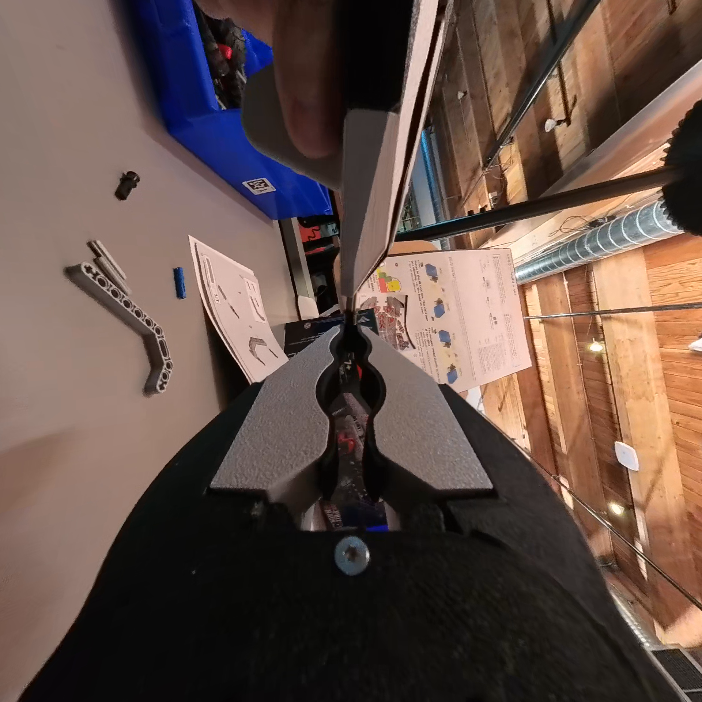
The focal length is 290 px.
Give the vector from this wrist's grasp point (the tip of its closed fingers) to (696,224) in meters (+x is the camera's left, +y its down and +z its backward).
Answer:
(-1.051, -0.371, -0.744)

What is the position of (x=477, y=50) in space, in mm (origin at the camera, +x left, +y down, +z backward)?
(-2112, -5023, -4925)

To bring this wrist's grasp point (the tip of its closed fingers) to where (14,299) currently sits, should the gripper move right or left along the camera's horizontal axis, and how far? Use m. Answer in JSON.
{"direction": "left", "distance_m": 0.139}

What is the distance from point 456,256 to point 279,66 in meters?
0.58

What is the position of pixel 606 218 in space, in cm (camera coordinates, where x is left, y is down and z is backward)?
(-221.3, -115.0, -255.5)

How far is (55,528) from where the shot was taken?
11.9cm

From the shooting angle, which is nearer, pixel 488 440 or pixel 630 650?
pixel 630 650

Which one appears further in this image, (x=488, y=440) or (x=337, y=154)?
(x=337, y=154)

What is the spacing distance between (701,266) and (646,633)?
351.4 cm

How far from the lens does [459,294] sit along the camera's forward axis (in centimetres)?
60.2

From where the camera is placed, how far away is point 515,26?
3.88m

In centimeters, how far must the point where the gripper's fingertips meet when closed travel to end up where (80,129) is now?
19.3

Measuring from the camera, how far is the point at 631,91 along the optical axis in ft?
8.62

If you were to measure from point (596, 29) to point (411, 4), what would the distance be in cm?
457.7

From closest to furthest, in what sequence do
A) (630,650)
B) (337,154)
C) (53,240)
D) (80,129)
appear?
(630,650)
(337,154)
(53,240)
(80,129)

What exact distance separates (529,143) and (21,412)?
5485 mm

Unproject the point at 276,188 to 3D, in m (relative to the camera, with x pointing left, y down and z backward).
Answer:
(0.097, -0.214, -0.387)

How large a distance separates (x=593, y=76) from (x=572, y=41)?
379 millimetres

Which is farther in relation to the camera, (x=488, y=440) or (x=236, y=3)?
(x=236, y=3)

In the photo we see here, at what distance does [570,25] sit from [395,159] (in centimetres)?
421.2

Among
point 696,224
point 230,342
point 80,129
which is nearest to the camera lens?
point 80,129

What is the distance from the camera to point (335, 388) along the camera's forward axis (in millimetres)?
108

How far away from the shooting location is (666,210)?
3.190 feet

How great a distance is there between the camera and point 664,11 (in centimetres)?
226.4

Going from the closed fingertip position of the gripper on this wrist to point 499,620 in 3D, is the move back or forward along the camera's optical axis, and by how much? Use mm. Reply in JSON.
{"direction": "back", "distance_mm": 110}

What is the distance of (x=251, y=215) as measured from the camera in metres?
0.41

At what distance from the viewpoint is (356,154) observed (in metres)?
0.09
